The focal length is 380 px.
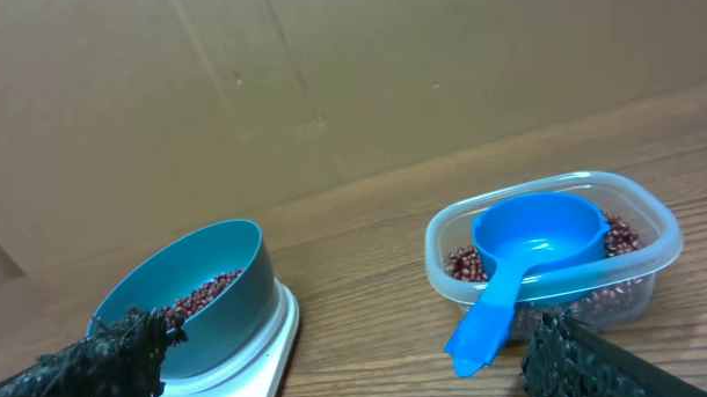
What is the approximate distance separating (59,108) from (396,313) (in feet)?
2.278

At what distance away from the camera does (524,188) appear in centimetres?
31.6

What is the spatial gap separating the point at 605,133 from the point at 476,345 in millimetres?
424

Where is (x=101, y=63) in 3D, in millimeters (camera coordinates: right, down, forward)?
(-415, -224, 611)

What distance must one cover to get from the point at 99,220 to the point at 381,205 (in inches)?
23.97

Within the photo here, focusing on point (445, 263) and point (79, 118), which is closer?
point (445, 263)

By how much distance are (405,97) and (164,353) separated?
0.533 metres

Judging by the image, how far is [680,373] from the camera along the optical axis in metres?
0.224

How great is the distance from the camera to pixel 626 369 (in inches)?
2.60

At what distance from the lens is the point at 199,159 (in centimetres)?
67.1

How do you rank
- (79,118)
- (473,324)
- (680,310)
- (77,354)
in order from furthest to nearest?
(79,118)
(680,310)
(473,324)
(77,354)

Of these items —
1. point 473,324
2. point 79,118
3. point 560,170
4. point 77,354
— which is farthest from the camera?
point 79,118

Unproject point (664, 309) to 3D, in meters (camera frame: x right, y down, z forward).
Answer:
(0.216, 0.077, 0.259)

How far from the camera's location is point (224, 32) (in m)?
0.564

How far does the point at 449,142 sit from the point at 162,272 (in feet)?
1.448

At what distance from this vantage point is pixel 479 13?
50.8cm

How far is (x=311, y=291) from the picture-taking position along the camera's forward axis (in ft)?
1.394

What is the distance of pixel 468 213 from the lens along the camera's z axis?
0.328 meters

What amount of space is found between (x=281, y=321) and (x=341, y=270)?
105mm

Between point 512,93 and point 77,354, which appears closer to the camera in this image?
point 77,354

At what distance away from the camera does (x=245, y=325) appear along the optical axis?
0.313 meters

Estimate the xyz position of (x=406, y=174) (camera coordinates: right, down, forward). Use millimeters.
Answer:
(84, -39, 599)

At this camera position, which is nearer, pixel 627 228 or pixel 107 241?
pixel 627 228
